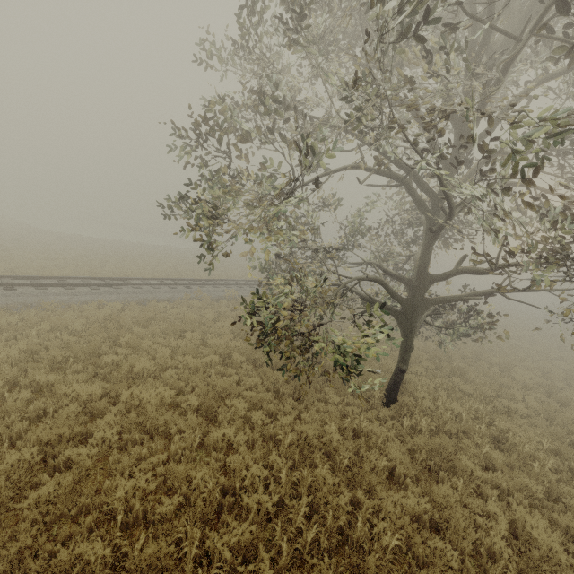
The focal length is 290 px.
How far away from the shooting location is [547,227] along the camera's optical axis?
17.4ft

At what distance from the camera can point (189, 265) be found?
3106 cm

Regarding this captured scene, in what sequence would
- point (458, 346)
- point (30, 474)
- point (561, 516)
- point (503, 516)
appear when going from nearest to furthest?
point (30, 474)
point (503, 516)
point (561, 516)
point (458, 346)

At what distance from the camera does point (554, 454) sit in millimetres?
8500

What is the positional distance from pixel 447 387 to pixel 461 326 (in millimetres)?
2523

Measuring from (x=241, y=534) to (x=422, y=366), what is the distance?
11.4 metres

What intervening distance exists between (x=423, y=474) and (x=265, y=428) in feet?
13.4

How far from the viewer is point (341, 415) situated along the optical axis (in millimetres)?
8758

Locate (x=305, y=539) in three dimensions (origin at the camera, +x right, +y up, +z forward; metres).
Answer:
(0.30, -4.13, 4.70)

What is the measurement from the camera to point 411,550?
16.8 ft

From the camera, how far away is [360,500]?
5812mm

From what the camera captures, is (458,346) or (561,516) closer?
(561,516)

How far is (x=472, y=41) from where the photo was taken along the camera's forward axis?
7.38m

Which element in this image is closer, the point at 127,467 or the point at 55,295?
the point at 127,467

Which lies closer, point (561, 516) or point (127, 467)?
point (127, 467)

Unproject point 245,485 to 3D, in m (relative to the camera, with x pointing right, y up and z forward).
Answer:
(-0.81, -3.88, 5.60)

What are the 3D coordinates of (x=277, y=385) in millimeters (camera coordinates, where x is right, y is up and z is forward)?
(-315, -3286, 9602)

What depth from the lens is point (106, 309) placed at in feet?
42.1

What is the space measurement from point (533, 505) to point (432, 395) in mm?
3493

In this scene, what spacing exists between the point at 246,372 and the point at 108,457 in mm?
4723

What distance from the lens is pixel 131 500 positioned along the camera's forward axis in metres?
4.94

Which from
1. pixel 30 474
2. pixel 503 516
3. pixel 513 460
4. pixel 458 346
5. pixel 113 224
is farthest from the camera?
pixel 113 224

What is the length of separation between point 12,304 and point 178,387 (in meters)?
9.11
